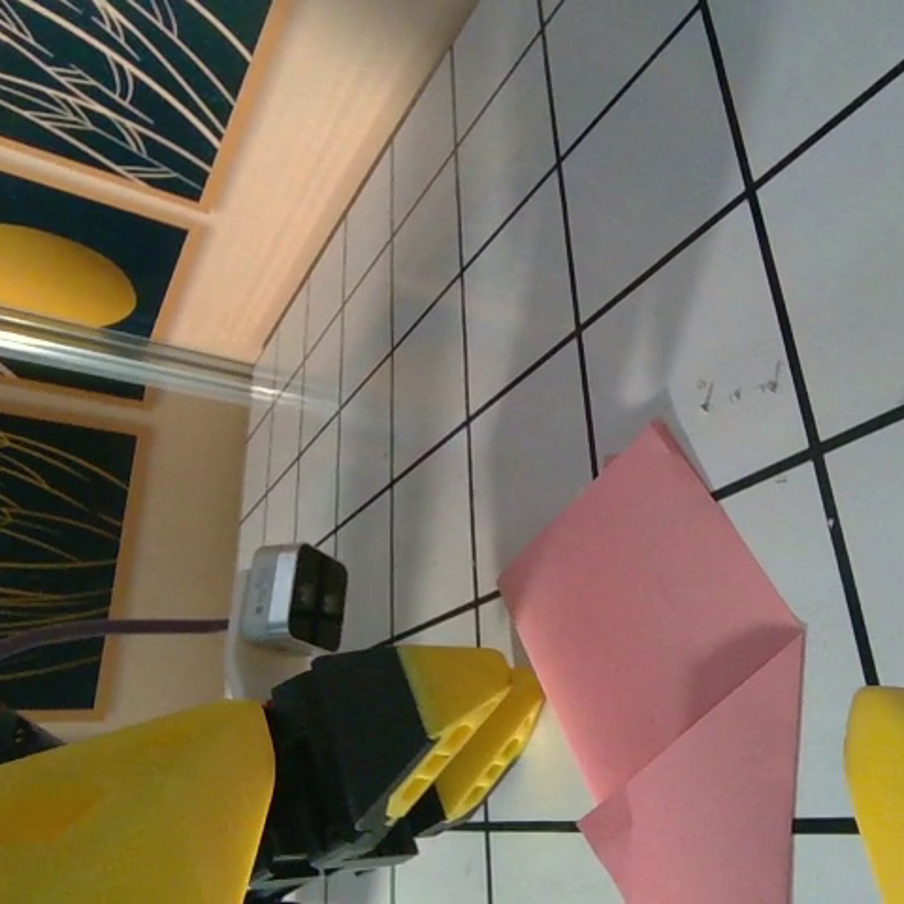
Is the target, the paper at 669,660, left or right of where the fingers are?
Answer: right
How far ahead, along the approach direction, is the paper at 669,660 from the gripper fingers? Report lengths in millimeters. Number only.
Answer: 128
